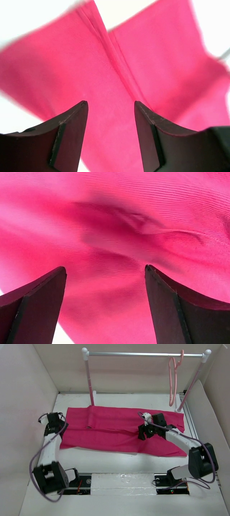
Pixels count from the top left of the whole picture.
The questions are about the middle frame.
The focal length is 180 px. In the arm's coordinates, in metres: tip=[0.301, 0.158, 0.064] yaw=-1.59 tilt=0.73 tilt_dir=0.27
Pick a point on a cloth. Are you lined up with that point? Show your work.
Cloth: at (147, 226)
Going straight down, the gripper lands at: (116, 258)
Gap right in the picture ≈ 0.031 m
Gap up in the picture ≈ 0.033 m
Picture right, in the arm's axes = (cos(yaw), sin(yaw)) = (cos(-1.59), sin(-1.59)) = (-0.019, -1.000)
Picture up, in the arm's axes = (-sin(yaw), cos(yaw)) = (1.000, -0.019)
Move = gap right × picture right + gap up × picture up = 0.031 × (-0.019, -1.000) + 0.033 × (1.000, -0.019) = (0.032, -0.032) m
New position = tip + move = (0.301, 0.158) + (0.032, -0.032) = (0.333, 0.126) m
Distance to move = √(0.032² + (-0.032)²) = 0.045 m
Lined up (within 0.02 m)? 0.045 ≥ 0.02, so no
